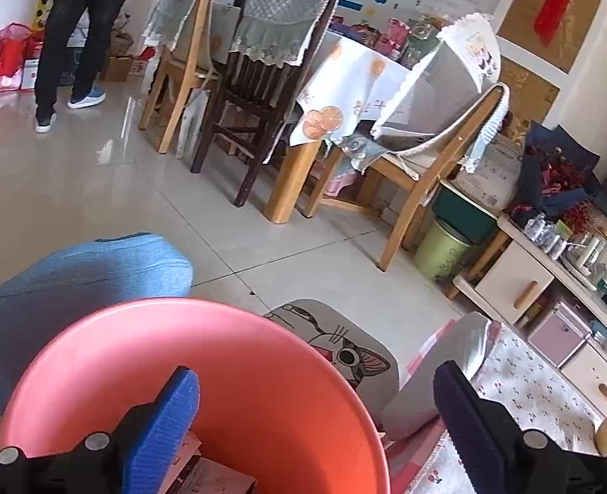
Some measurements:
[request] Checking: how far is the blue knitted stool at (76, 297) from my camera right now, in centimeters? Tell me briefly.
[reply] The distance between the lens and the blue knitted stool at (76, 297) is 24.4cm.
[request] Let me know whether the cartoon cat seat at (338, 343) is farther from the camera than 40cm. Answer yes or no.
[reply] yes
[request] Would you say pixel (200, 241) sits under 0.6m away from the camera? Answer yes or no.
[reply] no
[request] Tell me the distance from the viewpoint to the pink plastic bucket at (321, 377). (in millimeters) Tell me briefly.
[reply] Relative to the camera, the pink plastic bucket at (321, 377) sits at a depth of 221mm.
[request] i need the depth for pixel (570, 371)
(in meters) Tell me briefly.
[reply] From the lens, pixel (570, 371) is about 1.101m away.
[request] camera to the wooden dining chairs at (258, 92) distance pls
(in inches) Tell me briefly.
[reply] The camera sees the wooden dining chairs at (258, 92) at a depth of 49.4in.
